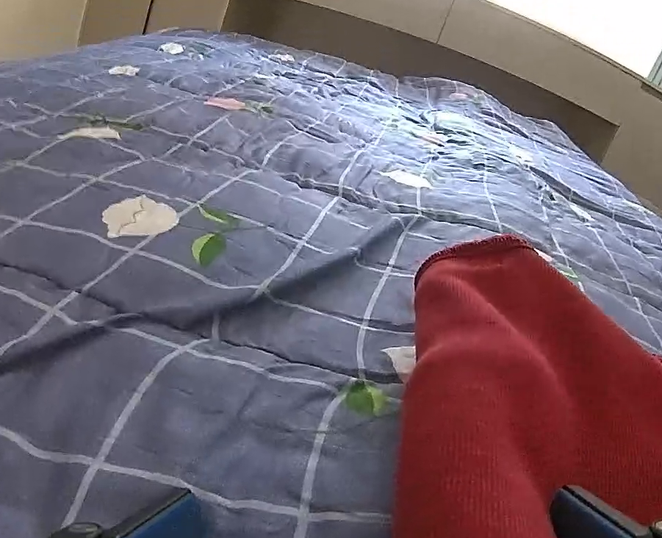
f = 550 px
Compare the depth of the spot at pixel (186, 23) and the blue checked quilt at (76, 297); which is closer to the camera?
Answer:
blue checked quilt at (76, 297)
Let me know the depth of the spot at pixel (12, 274). [meters] Round it. Number only.
Answer:
0.2
Can you tell how far the spot at pixel (444, 9) is from the camera, in meters? Round it. Number only.
Answer:
1.6
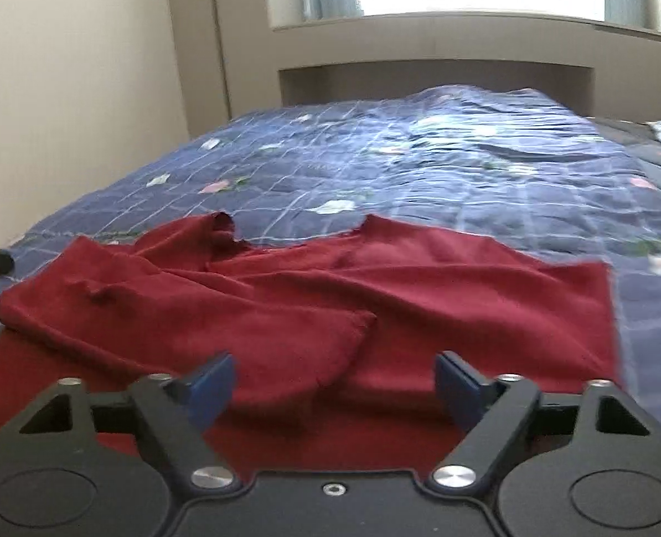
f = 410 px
Compare the depth of the blue checked quilt at (468, 154) and the dark red garment at (330, 298); which is closer to the camera?
Answer:
dark red garment
Let me know the depth of the beige wall at (25, 71). [meters] Round it. Number only.
Answer:
1.0
Can you tell how far the spot at pixel (181, 35) is from the camera, in meters? Round it. Number only.
Answer:
1.7
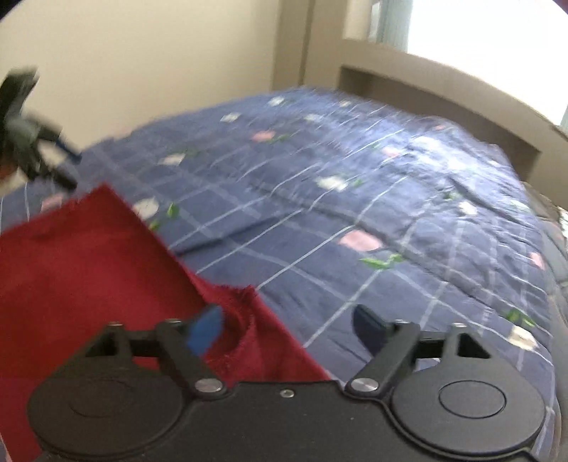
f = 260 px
Compare the depth of the bedspread at (391, 220) and the red garment at (82, 267); which is closer to the camera?
Answer:
red garment
Let me know the depth of the spot at pixel (473, 145). [meters] Round it. Number only.
Answer:
0.7
Can you tell how far the beige wall at (160, 64) is from the camera, in meters? Round it. Number only.
Answer:
1.0
